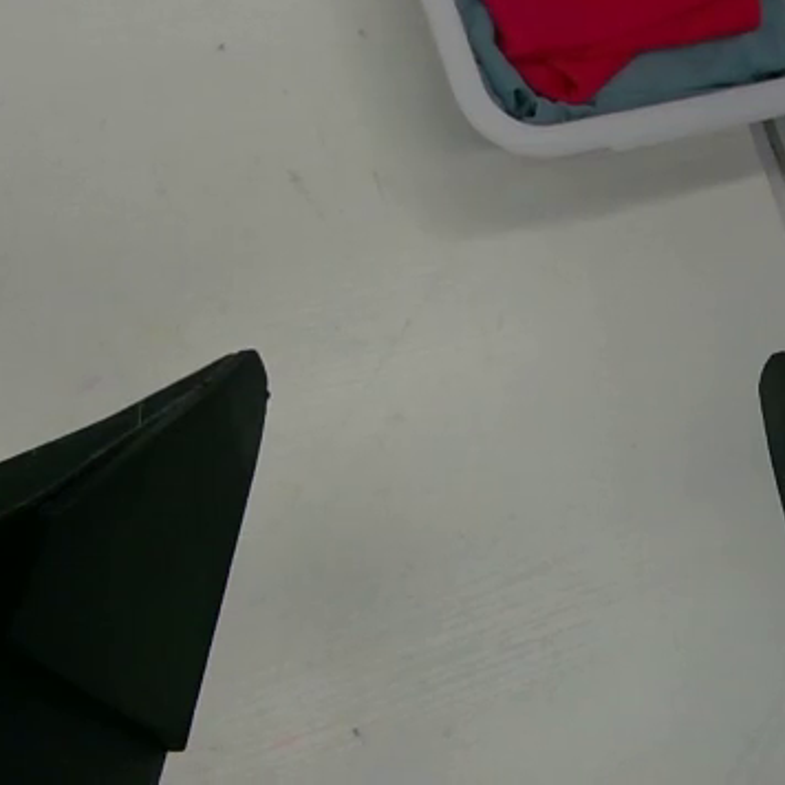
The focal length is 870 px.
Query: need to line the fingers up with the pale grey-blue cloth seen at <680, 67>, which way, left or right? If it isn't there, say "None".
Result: right
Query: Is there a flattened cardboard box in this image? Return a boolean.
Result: false
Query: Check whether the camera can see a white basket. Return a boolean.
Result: true
